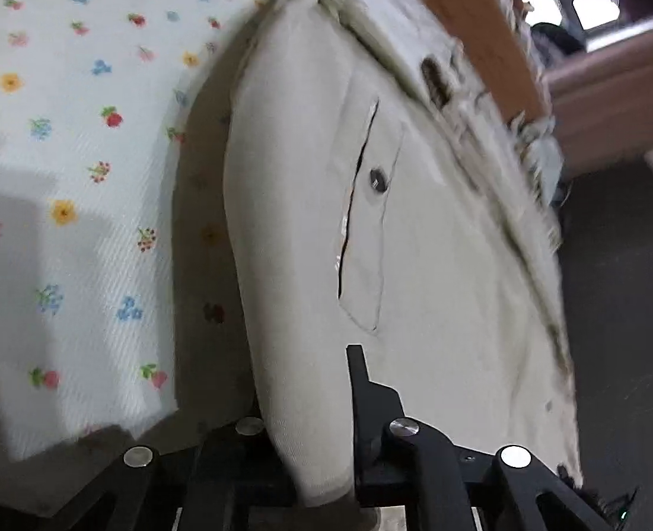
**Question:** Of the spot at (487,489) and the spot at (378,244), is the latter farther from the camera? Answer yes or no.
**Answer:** yes

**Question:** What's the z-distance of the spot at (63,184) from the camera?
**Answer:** approximately 8.5 centimetres

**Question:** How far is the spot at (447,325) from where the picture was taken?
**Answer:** approximately 23.1 centimetres

